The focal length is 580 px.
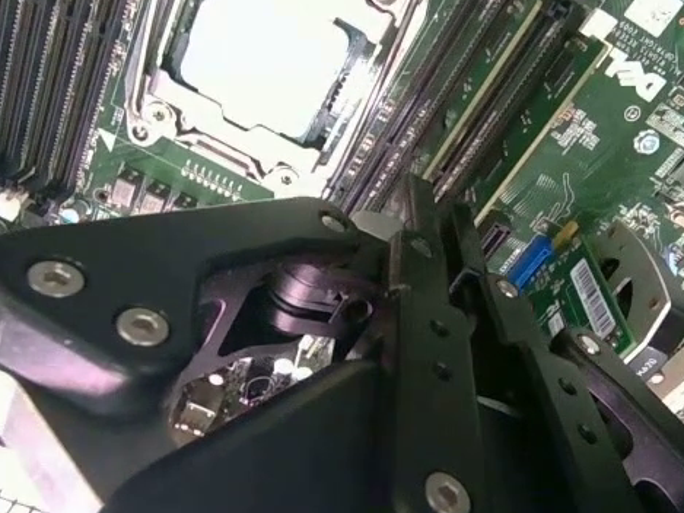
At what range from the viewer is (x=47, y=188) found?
21.4cm

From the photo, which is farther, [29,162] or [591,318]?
[29,162]

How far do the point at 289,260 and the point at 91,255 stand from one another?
35 mm

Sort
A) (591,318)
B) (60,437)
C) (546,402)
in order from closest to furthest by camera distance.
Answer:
(60,437), (546,402), (591,318)

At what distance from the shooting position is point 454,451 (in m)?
0.071

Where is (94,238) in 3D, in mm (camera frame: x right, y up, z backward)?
(-35, 3, -84)

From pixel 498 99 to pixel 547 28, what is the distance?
0.084ft

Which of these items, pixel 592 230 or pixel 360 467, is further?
pixel 592 230

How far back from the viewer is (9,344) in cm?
7.1

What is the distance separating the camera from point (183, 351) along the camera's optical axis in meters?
0.074

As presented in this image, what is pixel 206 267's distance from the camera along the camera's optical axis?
0.089 metres

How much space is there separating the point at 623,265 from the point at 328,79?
0.342ft

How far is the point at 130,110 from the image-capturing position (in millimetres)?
197

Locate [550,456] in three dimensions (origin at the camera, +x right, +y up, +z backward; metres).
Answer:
(0.030, -0.029, -0.081)

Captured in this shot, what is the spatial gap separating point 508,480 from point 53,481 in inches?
2.27

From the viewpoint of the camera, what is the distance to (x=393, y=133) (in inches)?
7.49

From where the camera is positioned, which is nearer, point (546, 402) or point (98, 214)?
point (546, 402)

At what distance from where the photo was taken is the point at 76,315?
0.234ft

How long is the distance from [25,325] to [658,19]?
178mm

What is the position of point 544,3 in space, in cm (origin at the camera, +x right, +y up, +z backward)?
(5.6, 7.0, -15.3)

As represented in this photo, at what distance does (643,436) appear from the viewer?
0.102 meters

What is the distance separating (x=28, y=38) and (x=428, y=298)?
16.1 cm

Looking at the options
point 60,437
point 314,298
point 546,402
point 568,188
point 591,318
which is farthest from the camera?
point 568,188
